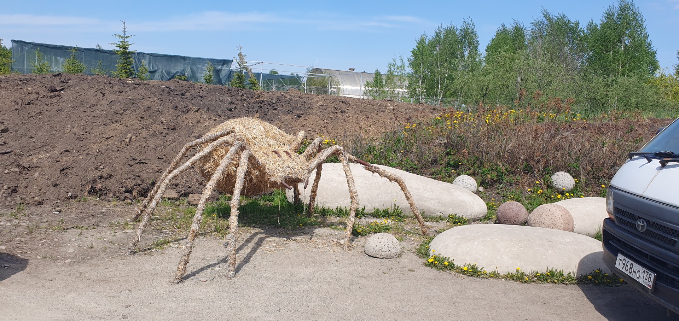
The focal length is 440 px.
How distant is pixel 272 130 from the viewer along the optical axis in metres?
5.52

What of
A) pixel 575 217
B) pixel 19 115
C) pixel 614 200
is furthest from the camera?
pixel 19 115

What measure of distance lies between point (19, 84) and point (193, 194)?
21.1 feet

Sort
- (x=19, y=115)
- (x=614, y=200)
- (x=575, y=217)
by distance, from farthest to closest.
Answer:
(x=19, y=115) > (x=575, y=217) > (x=614, y=200)

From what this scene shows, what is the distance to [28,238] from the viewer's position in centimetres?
501

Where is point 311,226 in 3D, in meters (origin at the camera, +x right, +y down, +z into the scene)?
(-0.42, 0.97, 6.36)

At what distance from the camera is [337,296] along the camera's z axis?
397cm

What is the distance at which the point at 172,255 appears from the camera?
4.85m

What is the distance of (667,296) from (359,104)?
11732mm

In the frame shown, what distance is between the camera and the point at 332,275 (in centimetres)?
454

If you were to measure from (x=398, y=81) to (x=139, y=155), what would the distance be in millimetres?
22271

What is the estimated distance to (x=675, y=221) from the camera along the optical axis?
2.96 metres

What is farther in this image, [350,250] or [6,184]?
[6,184]

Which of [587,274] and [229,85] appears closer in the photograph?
[587,274]

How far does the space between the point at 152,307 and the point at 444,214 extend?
4.95 meters

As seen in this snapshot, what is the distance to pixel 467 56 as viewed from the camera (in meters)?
31.1

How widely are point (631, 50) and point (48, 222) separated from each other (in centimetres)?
3226

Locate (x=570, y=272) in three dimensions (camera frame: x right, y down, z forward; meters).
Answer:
(2.48, 1.20, 4.68)

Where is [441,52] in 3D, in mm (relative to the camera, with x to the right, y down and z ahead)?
(7002, -7413, 29828)

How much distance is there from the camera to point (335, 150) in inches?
215

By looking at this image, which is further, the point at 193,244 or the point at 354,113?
the point at 354,113

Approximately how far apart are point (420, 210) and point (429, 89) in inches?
951

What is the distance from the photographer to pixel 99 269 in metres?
4.27
